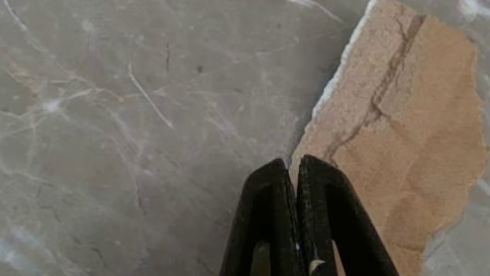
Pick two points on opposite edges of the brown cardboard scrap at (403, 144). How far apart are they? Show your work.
True span ≈ 3.7 cm
Edge pixels: (319, 100), (476, 182)
Apparent span = √((476 - 319)² + (182 - 100)²) = 177 px
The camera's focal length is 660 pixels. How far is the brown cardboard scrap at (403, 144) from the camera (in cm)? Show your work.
Distance = focal length · true span / apparent span = 660 · 3.7 / 177 = 13.8 cm
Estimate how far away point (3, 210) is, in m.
0.108
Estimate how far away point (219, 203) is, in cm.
11.9
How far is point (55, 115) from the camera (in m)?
0.115
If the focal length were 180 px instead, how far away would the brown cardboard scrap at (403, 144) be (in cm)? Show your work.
Distance = focal length · true span / apparent span = 180 · 3.7 / 177 = 3.8 cm
